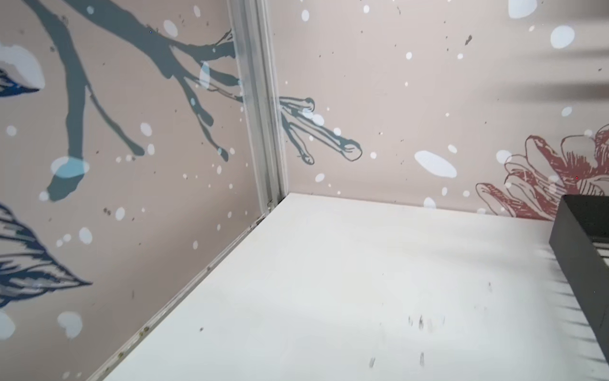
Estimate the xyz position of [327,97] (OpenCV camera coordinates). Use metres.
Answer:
(0.038, -0.132, 0.509)

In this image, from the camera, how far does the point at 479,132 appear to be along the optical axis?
1.443 ft

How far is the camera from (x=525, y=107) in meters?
0.409

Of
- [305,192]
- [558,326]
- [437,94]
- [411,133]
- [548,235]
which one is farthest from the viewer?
[305,192]

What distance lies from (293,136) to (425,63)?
8.95 inches

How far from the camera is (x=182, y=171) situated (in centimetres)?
41.8

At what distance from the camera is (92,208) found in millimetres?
319

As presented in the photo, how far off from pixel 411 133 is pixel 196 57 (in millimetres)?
307

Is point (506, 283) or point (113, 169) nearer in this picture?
point (506, 283)

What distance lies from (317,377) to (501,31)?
0.422 m

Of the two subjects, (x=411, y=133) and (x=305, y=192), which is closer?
(x=411, y=133)

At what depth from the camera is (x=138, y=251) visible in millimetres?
366

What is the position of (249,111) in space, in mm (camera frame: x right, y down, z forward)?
(-84, -115, 527)

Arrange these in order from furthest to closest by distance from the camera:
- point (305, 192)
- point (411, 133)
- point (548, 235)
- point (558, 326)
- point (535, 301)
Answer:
point (305, 192)
point (411, 133)
point (548, 235)
point (535, 301)
point (558, 326)

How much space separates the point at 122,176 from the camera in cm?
34.5

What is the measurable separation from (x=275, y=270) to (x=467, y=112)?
12.81 inches

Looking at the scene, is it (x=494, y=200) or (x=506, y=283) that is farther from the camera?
(x=494, y=200)

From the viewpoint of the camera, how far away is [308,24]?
18.97 inches

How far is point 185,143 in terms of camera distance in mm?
419

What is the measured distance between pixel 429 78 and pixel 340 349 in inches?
13.97

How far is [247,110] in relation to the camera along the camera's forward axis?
1.725ft

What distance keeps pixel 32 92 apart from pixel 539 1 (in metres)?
0.513

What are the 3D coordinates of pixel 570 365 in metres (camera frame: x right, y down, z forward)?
(0.201, 0.124, 0.223)
